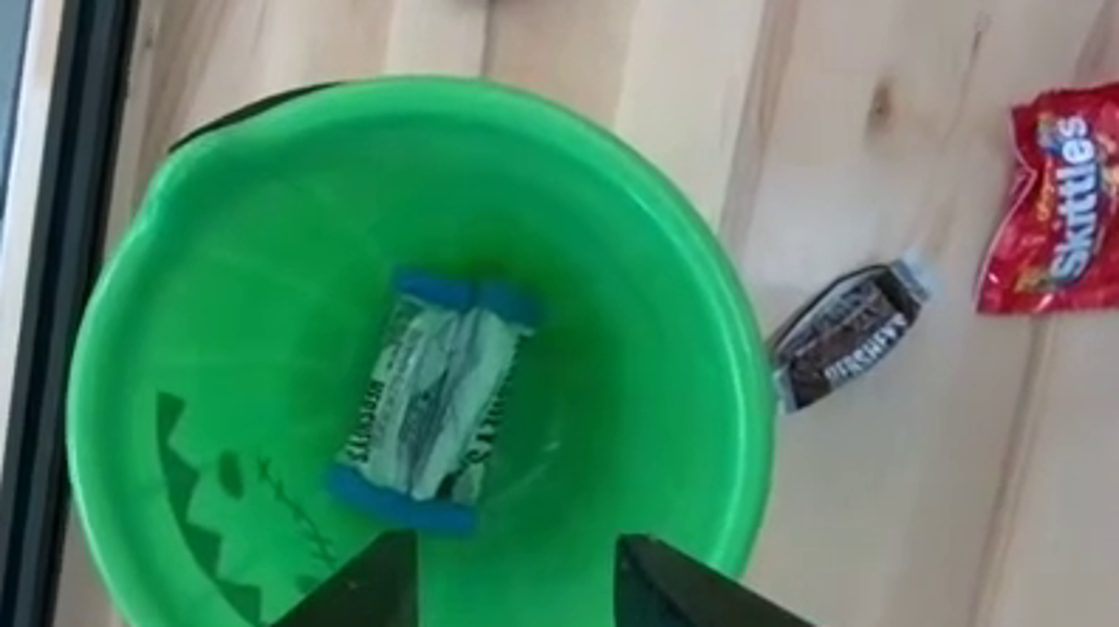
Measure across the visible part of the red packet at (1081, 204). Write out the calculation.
Real size ~ 7.4 cm
Endpoints: (1075, 91), (1088, 305)
Apparent size = sqrt((1088 - 1075)**2 + (305 - 91)**2) = 214 px
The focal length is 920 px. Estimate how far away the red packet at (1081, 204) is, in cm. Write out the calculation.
Distance from the camera = focal length * real size / apparent size = 920 * 7.4 / 214 = 31.8 cm
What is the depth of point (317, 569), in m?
0.299
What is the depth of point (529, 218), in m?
0.268
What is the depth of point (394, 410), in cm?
32.3
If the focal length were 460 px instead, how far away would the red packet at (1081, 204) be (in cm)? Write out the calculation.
Distance from the camera = focal length * real size / apparent size = 460 * 7.4 / 214 = 15.9 cm
